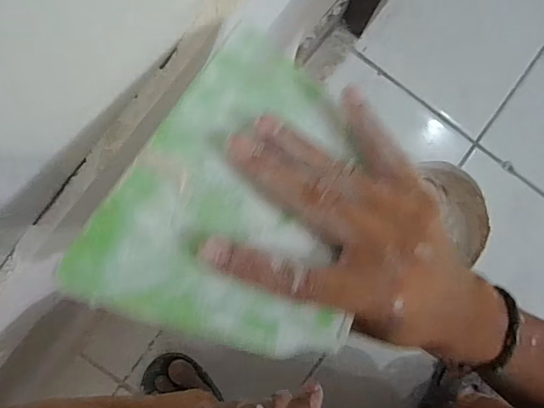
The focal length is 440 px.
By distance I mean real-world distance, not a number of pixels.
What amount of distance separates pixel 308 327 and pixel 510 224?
60.7cm

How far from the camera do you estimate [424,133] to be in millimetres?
681

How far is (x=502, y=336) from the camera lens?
278 millimetres

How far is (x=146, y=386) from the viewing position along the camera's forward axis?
608mm

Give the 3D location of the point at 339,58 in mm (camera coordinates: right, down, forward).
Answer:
(105, -227, 689)

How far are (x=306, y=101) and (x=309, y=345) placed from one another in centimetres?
13.2

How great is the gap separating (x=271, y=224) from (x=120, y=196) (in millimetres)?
72

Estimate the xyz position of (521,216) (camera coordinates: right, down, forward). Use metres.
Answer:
(0.390, 0.020, 0.690)

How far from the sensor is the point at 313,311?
20.7 cm

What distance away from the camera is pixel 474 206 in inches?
25.41

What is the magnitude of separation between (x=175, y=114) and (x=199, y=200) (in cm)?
4.7

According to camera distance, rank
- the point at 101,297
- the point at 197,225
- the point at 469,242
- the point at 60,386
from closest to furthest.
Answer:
the point at 101,297
the point at 197,225
the point at 60,386
the point at 469,242

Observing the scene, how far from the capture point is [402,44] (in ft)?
2.265

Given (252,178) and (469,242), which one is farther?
(469,242)

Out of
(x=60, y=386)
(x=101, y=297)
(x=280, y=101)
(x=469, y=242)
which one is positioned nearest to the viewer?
(x=101, y=297)

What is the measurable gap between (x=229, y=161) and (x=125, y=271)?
0.233 feet

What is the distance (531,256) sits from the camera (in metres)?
0.689

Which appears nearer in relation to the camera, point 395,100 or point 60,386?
point 60,386

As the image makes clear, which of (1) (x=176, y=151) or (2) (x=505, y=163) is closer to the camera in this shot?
(1) (x=176, y=151)

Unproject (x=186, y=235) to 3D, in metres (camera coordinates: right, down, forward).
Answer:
(-0.039, 0.014, 0.199)

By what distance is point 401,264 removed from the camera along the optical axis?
20.2 cm

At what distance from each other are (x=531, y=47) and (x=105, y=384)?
32.02 inches

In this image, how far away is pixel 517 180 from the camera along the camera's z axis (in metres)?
0.688
